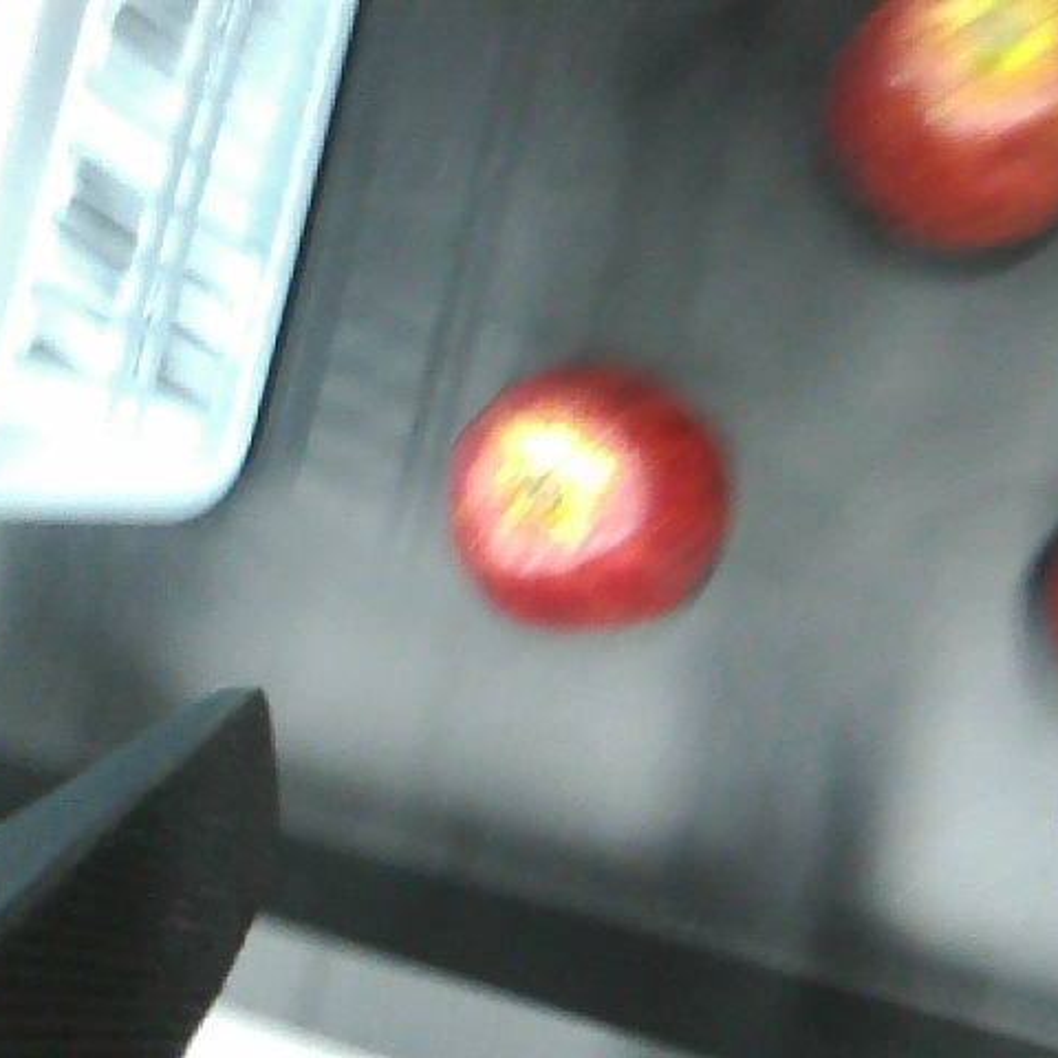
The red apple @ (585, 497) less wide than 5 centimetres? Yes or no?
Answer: no
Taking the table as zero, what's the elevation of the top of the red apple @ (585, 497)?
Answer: 7.9 centimetres
